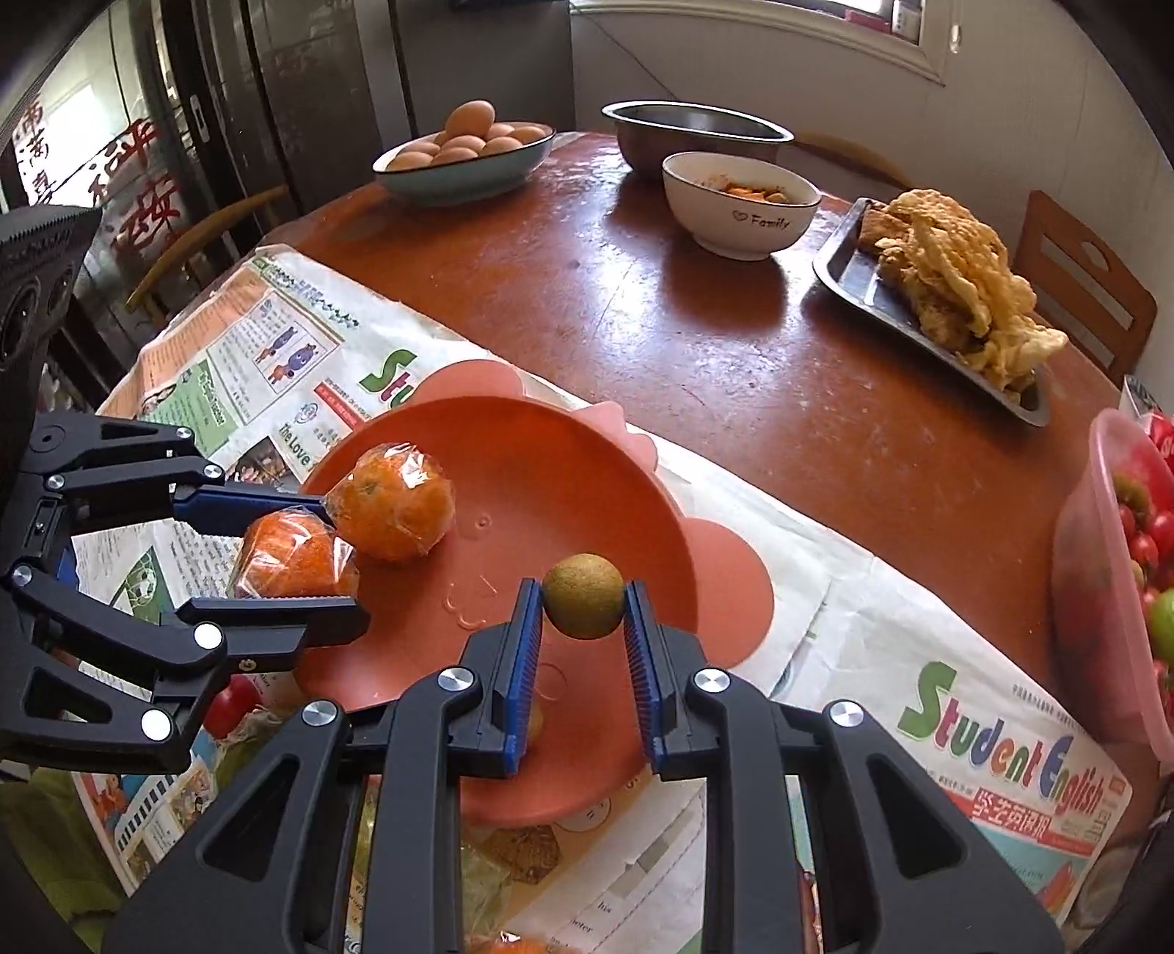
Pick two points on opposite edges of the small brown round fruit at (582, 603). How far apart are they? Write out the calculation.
Physical size ≈ 2.3 cm
Edges: (582, 554), (582, 638)
Size in pixels = 638 − 554 = 84 px
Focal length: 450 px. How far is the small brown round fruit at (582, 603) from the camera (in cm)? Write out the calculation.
Depth = focal length × physical size ÷ size in pixels = 450 × 2.3 ÷ 84 = 12.3 cm
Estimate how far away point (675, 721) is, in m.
0.072
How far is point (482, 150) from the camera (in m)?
0.327
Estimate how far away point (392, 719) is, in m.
0.066
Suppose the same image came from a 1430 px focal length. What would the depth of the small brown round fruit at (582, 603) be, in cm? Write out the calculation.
Depth = focal length × physical size ÷ size in pixels = 1430 × 2.3 ÷ 84 = 39.2 cm
